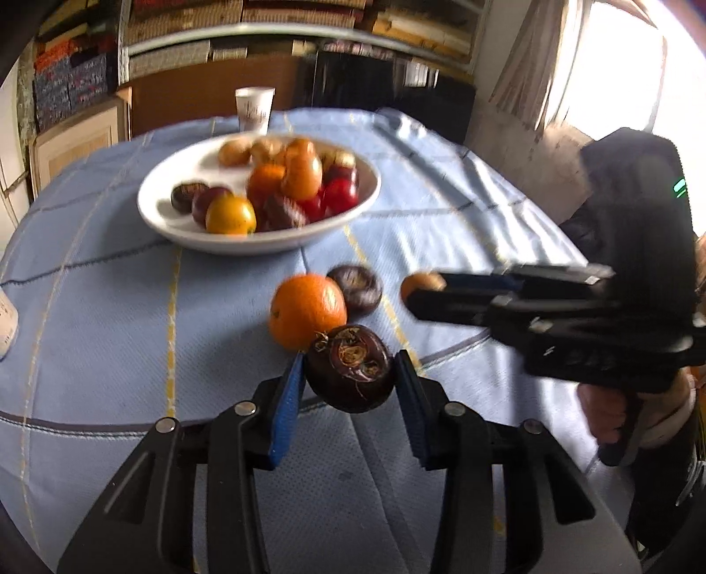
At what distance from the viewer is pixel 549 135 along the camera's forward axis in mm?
959

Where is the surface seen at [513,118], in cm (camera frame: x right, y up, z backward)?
(92.9, 97.7, -109.4)

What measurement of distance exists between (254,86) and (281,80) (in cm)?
12.5

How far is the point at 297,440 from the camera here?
0.424 ft

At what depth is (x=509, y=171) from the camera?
1279 mm

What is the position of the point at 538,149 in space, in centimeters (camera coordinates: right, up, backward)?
(102.5, 76.8, -105.4)

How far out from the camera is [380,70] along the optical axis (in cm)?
97.7

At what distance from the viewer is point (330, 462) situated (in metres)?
0.123

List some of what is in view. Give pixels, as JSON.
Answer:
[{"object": "dark brown water chestnut", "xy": [351, 369]}]

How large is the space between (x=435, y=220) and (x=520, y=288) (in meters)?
0.182

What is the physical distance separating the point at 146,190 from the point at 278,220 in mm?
161

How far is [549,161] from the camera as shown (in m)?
1.030

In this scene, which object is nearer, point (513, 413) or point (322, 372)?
point (322, 372)

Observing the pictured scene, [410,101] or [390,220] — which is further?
[410,101]

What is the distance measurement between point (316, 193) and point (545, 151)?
149.3 cm

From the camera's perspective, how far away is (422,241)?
26.7cm

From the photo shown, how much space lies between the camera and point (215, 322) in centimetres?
16.8

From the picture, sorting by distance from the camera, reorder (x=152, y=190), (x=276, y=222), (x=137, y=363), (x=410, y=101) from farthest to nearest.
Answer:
1. (x=410, y=101)
2. (x=152, y=190)
3. (x=276, y=222)
4. (x=137, y=363)
